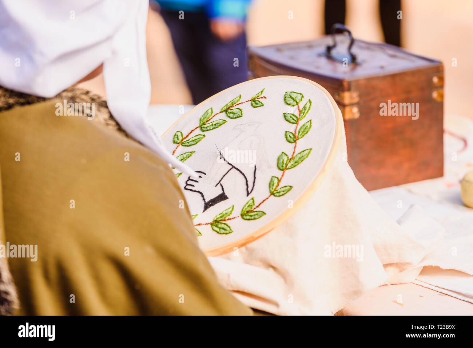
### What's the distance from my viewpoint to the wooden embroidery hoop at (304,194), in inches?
32.5

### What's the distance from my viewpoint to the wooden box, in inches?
54.2

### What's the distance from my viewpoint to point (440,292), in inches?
39.9

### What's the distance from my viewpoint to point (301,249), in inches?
32.9

